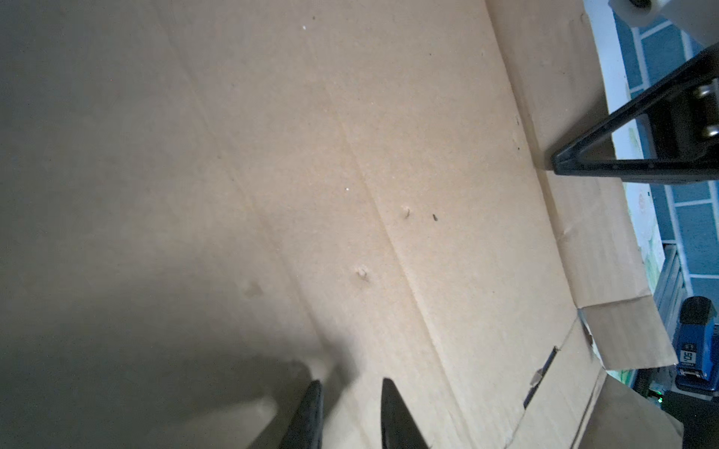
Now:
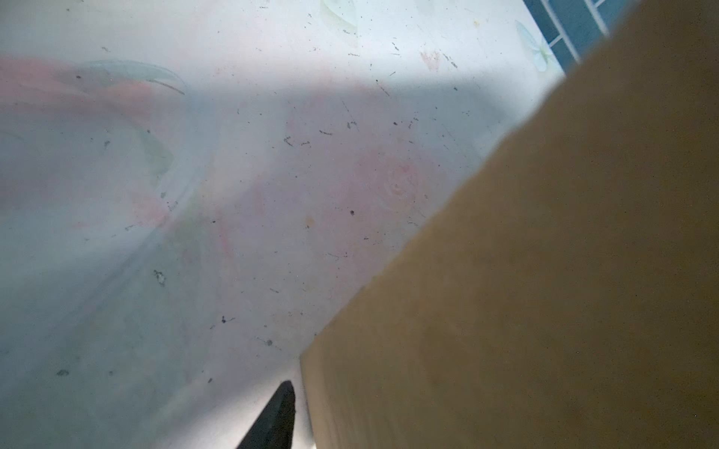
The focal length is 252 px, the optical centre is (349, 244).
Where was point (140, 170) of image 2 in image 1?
out of view
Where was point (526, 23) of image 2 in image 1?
out of view
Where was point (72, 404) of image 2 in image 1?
out of view
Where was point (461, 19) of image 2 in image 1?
out of view
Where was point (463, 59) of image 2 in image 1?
out of view
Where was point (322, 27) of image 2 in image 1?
out of view
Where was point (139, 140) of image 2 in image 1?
out of view
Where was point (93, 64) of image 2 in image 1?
out of view
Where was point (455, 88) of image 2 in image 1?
out of view
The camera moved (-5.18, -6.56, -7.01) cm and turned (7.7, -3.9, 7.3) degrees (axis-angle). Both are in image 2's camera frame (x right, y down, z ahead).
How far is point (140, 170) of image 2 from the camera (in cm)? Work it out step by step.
In image 1: out of view, so can't triangulate
Depth by eye ≈ 13.6 cm
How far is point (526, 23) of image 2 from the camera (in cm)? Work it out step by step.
In image 1: out of view, so can't triangulate
Depth by eye ≈ 40.7 cm
